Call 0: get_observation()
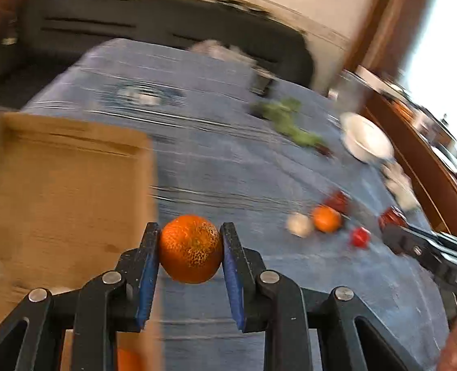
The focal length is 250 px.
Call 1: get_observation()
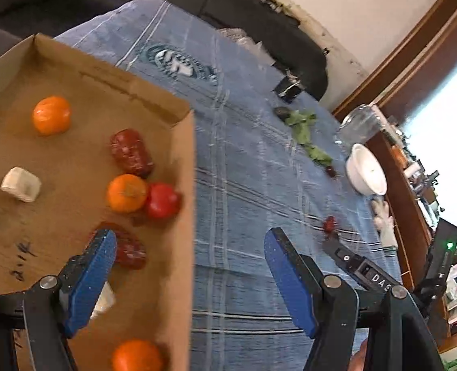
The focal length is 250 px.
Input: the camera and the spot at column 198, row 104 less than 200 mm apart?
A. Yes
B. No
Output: B
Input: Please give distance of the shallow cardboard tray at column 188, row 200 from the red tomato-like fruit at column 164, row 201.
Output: 21 mm
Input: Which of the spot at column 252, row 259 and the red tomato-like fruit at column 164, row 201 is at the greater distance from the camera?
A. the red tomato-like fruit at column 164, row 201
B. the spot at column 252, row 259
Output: B
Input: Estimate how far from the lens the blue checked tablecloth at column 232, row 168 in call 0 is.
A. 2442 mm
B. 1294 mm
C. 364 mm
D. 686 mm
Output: C
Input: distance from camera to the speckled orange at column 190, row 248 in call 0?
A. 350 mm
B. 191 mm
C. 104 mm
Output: C
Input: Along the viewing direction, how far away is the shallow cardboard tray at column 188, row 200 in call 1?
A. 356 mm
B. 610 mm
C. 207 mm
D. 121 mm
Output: C
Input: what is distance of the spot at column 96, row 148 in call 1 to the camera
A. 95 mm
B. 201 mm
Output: B
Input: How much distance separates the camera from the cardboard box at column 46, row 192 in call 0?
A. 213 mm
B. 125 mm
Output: A
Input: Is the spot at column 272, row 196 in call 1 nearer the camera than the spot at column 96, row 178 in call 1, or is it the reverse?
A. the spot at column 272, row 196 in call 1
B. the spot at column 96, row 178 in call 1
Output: B
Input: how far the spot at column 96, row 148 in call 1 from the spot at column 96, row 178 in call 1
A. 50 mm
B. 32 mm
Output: B
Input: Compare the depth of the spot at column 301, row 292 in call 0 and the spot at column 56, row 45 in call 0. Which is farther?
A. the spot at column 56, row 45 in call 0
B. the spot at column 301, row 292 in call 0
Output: A
